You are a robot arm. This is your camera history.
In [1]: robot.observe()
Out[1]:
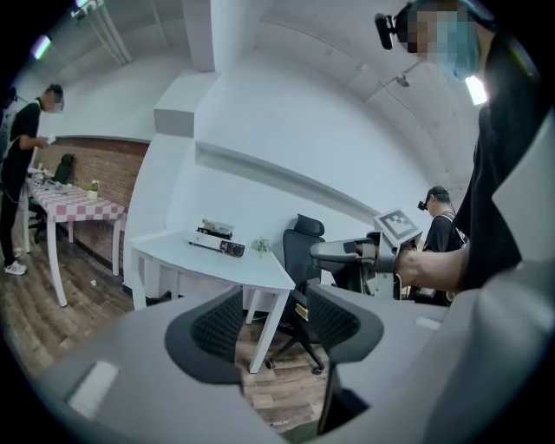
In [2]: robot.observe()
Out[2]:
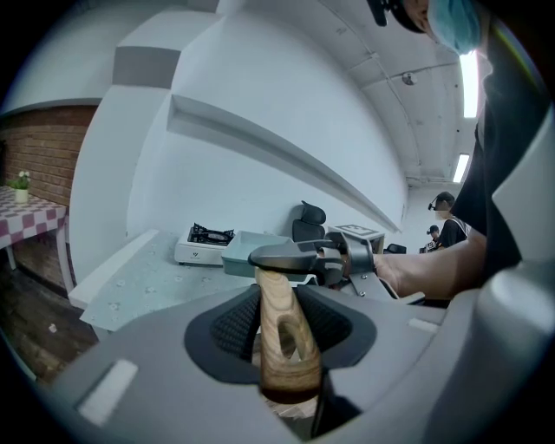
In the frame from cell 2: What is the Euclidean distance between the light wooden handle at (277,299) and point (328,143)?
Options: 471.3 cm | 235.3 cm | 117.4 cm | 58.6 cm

117.4 cm

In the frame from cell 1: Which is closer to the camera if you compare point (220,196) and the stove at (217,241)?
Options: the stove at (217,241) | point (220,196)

the stove at (217,241)

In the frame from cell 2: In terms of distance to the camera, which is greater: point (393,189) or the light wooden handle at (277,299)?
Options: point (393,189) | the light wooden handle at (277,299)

point (393,189)

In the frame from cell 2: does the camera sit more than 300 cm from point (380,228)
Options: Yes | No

No

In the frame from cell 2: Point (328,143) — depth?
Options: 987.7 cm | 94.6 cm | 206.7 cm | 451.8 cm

94.6 cm

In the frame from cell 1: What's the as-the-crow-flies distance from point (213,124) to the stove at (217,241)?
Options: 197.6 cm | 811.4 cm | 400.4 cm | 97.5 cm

97.5 cm

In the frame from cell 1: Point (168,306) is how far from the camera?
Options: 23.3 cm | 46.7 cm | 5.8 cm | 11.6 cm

5.8 cm

